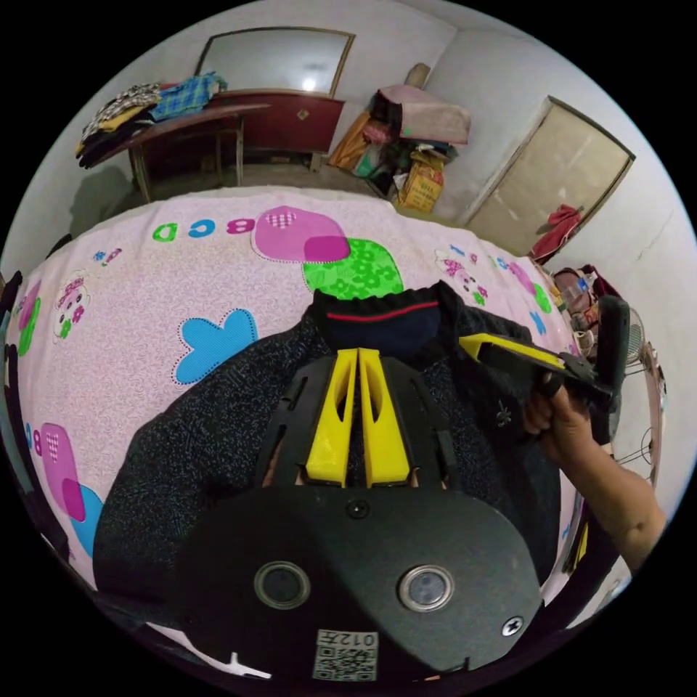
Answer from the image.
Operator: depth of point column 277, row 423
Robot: 7.8cm.
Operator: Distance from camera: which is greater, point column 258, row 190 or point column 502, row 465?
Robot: Point column 258, row 190.
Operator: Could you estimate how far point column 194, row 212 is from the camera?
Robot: 24.6cm.
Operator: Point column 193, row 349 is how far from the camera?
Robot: 18.6cm.
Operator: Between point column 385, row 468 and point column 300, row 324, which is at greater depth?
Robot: Point column 300, row 324.
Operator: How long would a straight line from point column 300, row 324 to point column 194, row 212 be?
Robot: 32.1cm.
